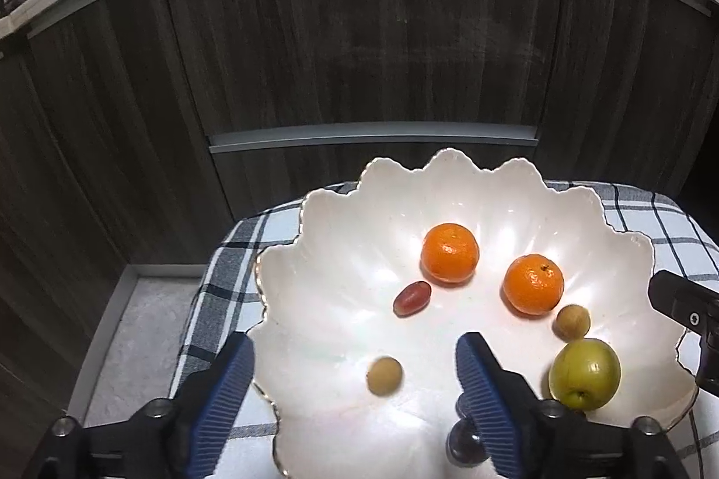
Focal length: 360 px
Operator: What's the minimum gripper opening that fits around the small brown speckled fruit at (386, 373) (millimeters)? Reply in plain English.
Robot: The real width of the small brown speckled fruit at (386, 373) is roughly 22 mm.
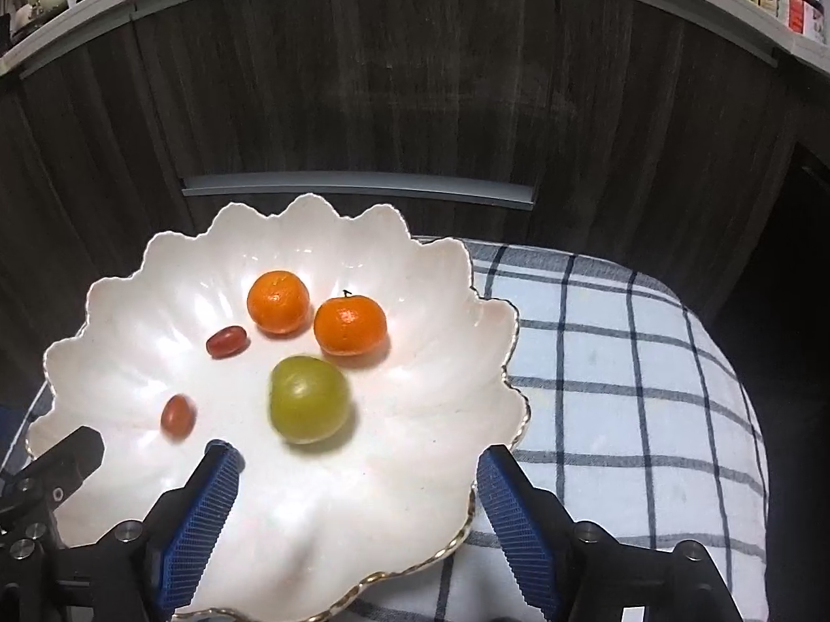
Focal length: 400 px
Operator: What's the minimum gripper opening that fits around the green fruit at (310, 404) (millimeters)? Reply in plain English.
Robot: The real width of the green fruit at (310, 404) is roughly 42 mm.
